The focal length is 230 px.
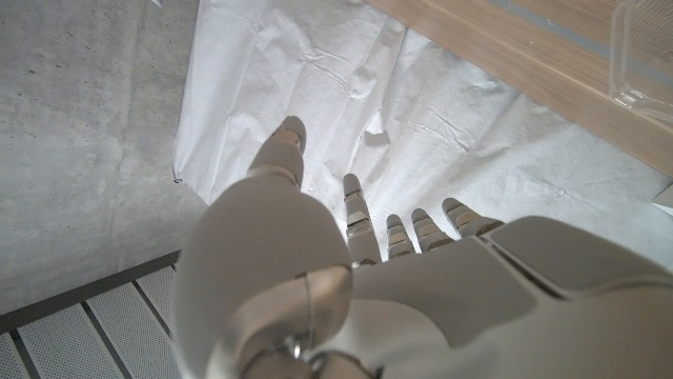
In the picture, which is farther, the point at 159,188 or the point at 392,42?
the point at 159,188

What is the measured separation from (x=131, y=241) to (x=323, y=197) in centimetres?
113.7

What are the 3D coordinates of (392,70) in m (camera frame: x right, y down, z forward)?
(0.145, -0.317, 0.613)

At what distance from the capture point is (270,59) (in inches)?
30.35

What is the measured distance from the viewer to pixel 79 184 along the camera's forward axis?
889 millimetres

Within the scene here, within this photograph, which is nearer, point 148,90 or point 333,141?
point 333,141

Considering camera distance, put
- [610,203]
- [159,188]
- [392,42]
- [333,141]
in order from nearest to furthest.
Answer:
[610,203] < [392,42] < [333,141] < [159,188]

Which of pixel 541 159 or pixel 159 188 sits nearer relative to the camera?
pixel 541 159

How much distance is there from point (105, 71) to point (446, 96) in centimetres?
106.2

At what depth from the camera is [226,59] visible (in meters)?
0.846

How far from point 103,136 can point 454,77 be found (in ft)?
3.891

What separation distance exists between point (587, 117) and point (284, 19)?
2.546 ft

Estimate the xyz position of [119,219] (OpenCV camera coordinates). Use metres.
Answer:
(-1.021, 0.079, 1.090)

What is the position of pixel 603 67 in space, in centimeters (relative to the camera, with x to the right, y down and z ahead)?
(32.1, -14.8, 28.2)

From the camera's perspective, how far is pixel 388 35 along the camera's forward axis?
0.604 meters

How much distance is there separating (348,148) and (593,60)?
49.7 centimetres

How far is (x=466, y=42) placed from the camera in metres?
0.453

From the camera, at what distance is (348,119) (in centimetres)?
69.1

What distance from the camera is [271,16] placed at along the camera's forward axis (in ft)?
2.417

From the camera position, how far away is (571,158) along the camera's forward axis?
0.469 metres

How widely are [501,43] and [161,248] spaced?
5.779ft

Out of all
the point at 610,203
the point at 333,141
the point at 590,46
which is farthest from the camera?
the point at 333,141

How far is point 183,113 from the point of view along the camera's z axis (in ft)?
3.280
